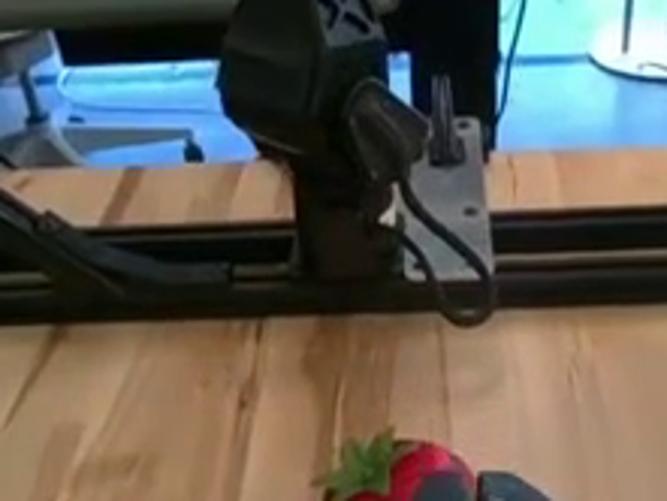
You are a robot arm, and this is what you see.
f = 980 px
**Question:** Looking at this photo, what's the depth of the point at <43, 200>, in inches?
**Answer:** The camera is 27.7 inches from the point at <43, 200>.

**Question:** Estimate the distance between the camera and the point at <318, 390>. I need it in inches.
**Answer:** Maybe 20.0 inches.

**Question:** What is the distance between the point at <303, 490> and the point at <318, 390>, measured point to point, in inches?
**Answer:** I get 2.7 inches.

**Question:** Note to self: check how much farther the point at <242, 321> is from the camera than the point at <13, 481>. I need it in inches.
**Answer:** Looks like 3.6 inches.

**Question:** Tell me if the point at <134, 215> is beyond 64 inches from the camera.
**Answer:** No.

**Question:** How far from the camera would you say the point at <70, 194> is, in inches?
**Answer:** 27.9 inches.

